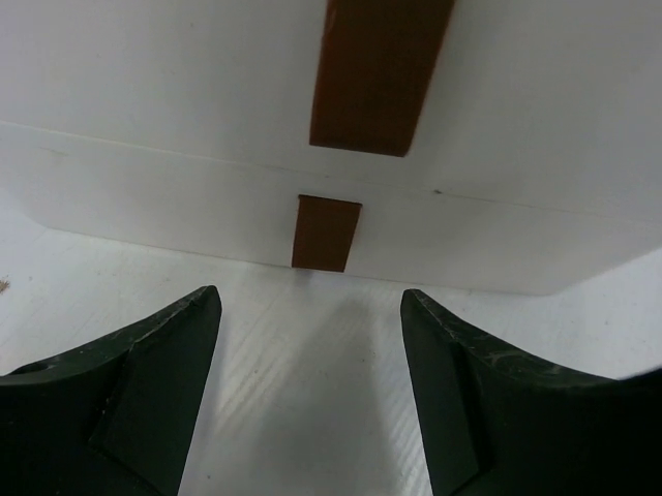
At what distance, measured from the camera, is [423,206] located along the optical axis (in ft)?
0.417

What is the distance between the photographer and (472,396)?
0.255ft

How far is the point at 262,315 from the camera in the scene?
0.173 metres

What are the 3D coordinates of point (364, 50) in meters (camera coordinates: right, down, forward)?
(0.007, -0.036, 0.072)

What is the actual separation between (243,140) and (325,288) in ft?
0.296

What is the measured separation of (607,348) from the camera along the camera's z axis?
0.189 m

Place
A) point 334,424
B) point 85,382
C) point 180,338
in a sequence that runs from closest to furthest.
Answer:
point 85,382 → point 180,338 → point 334,424

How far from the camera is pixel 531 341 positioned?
7.27 inches

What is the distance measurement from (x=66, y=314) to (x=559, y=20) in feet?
0.605

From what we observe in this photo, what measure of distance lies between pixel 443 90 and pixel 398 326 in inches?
4.52

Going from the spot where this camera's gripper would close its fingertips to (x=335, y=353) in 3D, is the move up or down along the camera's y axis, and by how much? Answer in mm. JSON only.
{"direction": "down", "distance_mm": 26}

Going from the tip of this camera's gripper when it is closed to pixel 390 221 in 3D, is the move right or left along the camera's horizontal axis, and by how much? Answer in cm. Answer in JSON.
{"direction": "right", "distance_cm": 2.8}

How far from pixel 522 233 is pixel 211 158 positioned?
10.4 cm

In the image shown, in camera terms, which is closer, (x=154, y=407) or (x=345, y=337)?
(x=154, y=407)

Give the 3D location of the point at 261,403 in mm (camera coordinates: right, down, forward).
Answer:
(-24, 60, 160)

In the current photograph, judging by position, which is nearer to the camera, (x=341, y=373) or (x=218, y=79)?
(x=218, y=79)

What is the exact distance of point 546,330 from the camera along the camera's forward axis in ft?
0.617

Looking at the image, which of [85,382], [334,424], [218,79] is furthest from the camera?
[334,424]

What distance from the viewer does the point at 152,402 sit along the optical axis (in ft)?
0.309

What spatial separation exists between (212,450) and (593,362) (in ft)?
0.562

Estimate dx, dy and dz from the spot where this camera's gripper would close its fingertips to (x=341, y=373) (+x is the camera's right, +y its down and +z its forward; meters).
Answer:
(0.013, 0.034, 0.019)

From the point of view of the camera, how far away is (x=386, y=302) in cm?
18.2

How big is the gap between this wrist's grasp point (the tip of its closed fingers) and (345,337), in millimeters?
35

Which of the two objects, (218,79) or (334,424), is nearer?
(218,79)

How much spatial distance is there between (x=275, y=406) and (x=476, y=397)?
10.3cm

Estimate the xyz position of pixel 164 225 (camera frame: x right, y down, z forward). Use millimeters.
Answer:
(-61, -10, 156)

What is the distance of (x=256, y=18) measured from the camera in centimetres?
7.5
